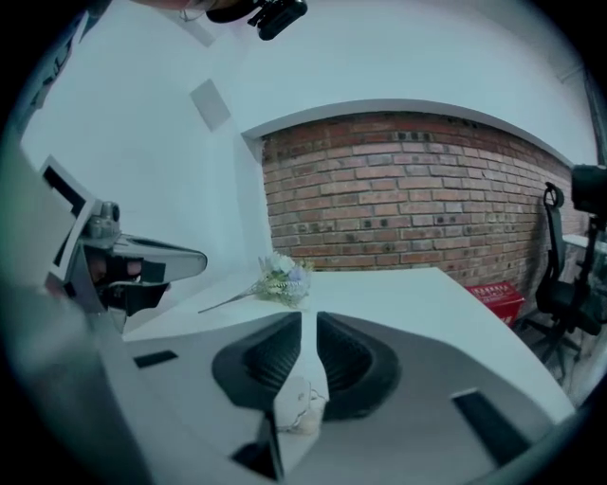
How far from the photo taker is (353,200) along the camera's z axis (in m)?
0.639

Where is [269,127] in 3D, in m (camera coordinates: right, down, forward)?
(-0.180, -0.546, 0.576)

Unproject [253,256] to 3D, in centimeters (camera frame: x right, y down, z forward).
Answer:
(-25.4, 7.8, 65.4)

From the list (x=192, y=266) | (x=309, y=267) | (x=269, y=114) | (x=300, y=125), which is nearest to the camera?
(x=192, y=266)

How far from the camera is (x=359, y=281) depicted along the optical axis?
1.336 ft

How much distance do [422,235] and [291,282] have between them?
0.649m

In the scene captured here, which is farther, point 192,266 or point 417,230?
point 417,230

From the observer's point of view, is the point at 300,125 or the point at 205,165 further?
the point at 300,125

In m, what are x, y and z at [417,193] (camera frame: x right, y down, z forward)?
(0.514, -0.215, 0.551)

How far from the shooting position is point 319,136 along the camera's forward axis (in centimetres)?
62.5

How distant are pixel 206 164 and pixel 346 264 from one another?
0.848m

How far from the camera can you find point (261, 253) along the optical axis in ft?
2.332

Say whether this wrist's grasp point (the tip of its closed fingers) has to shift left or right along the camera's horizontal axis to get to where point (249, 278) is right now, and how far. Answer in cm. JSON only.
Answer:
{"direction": "left", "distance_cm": 21.2}

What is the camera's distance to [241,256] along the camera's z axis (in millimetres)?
613

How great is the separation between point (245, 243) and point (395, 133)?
881 millimetres

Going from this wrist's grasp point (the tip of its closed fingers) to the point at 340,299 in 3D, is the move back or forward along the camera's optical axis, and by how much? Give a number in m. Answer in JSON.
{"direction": "forward", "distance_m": 0.224}

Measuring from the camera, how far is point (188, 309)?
306 mm

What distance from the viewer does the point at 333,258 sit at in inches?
27.88

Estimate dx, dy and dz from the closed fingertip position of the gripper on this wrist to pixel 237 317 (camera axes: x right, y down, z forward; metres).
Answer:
(-0.152, 0.126, 0.179)

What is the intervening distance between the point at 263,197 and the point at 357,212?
0.496 metres

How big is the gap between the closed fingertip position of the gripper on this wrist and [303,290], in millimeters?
229

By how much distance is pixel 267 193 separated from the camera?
29.46 inches

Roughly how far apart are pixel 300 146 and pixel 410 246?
73.9 centimetres

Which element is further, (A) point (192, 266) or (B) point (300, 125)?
(B) point (300, 125)

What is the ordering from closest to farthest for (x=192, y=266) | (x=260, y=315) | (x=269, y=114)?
(x=192, y=266)
(x=260, y=315)
(x=269, y=114)

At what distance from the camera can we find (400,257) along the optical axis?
616 mm

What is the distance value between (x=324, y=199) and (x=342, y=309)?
51.8cm
